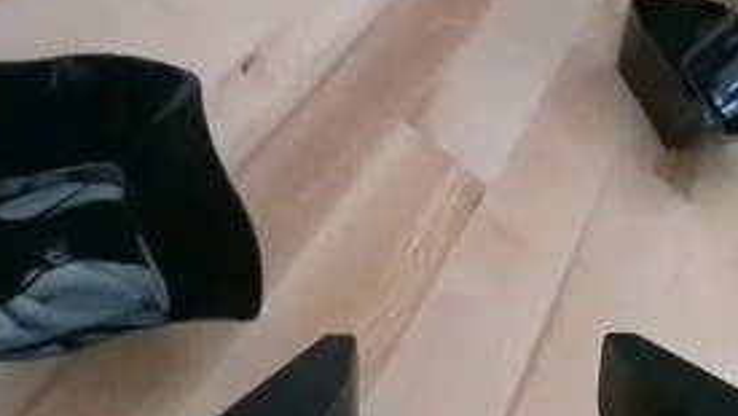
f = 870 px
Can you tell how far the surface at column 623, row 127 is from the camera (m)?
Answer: 0.418 meters.
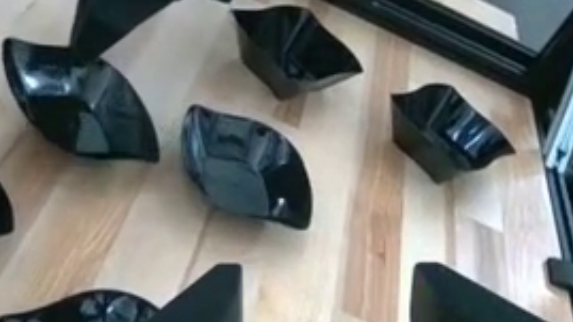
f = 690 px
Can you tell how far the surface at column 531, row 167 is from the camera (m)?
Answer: 0.628 meters.
